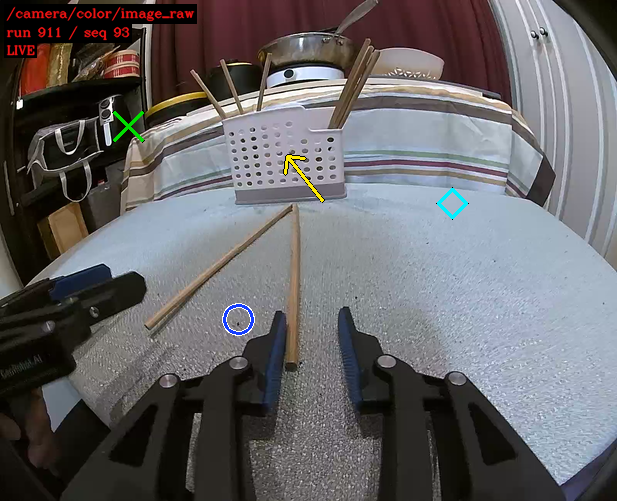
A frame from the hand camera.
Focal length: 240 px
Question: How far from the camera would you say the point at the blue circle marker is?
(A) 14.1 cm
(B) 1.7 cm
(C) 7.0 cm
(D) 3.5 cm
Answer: (A)

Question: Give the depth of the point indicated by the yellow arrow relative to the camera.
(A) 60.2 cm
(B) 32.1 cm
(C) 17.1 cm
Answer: (B)

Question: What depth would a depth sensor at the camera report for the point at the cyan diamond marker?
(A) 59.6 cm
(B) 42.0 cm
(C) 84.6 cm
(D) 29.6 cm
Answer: (D)

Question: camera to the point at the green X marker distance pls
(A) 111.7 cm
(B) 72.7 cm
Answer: (B)

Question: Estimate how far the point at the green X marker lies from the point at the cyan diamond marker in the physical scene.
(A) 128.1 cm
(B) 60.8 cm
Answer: (A)

